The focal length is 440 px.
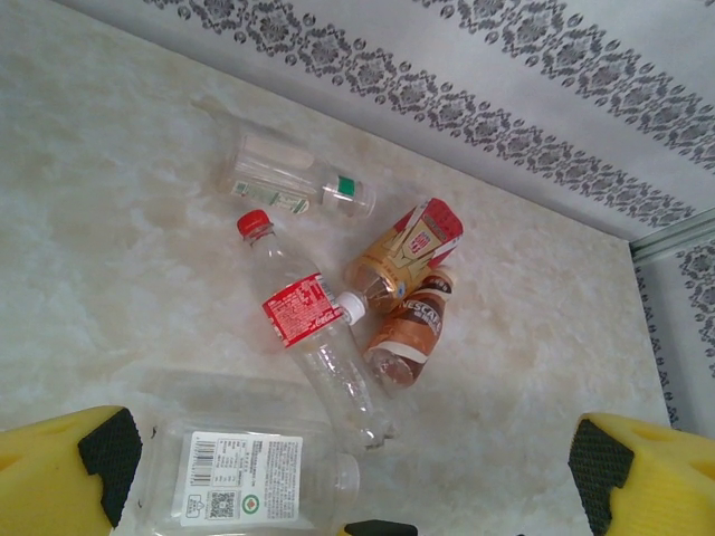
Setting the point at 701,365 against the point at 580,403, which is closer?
the point at 580,403

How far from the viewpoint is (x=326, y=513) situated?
1.257ft

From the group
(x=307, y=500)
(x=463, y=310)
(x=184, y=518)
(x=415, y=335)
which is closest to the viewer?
(x=184, y=518)

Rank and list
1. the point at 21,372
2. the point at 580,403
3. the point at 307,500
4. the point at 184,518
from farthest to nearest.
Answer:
the point at 580,403 > the point at 307,500 > the point at 21,372 > the point at 184,518

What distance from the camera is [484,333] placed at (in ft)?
1.80

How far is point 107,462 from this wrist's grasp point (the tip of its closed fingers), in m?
0.05

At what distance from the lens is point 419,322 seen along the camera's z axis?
1.420 feet

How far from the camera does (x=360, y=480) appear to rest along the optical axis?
1.340 ft

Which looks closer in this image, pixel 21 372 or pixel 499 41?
pixel 21 372

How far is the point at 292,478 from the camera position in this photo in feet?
1.09

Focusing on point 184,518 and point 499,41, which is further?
point 499,41

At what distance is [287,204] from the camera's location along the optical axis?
0.45m

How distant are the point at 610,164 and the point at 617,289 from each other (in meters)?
0.21

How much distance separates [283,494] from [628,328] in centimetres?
62.2

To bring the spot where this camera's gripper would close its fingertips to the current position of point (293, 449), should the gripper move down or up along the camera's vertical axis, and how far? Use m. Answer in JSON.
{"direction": "down", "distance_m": 0.104}

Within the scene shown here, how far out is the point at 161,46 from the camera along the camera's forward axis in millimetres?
490

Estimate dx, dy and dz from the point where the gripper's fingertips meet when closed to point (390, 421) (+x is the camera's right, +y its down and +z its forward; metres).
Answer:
(0.037, 0.105, 0.314)

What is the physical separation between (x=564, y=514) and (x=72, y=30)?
747 mm

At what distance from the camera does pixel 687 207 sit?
724mm

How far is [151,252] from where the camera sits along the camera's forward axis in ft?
1.30

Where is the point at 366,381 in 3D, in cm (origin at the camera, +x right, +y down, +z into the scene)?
(1.6, 10.1, 40.6)

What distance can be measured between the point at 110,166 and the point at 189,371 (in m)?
0.20

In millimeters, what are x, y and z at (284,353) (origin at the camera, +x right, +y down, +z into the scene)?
(-63, 78, 420)

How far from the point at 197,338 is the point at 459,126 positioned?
1.406ft

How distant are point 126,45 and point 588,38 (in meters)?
0.49

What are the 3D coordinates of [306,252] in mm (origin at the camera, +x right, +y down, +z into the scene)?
(-46, -20, 471)

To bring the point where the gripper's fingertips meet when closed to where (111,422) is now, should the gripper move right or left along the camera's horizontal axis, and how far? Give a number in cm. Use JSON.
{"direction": "left", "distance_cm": 4.7}
